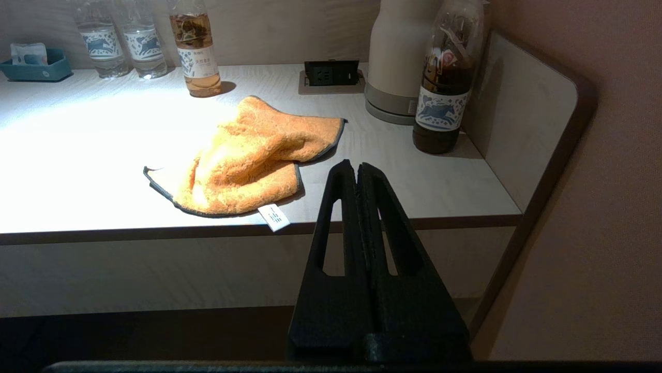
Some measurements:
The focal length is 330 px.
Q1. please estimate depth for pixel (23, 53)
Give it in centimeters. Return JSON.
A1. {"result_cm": 71.1}

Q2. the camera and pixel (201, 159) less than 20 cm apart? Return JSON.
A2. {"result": false}

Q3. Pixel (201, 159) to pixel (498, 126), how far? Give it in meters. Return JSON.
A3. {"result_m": 0.389}

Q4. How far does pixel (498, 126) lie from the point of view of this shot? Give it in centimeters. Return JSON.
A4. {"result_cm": 42.7}

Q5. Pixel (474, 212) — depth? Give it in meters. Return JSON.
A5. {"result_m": 0.393}

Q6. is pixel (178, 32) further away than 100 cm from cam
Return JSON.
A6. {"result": false}

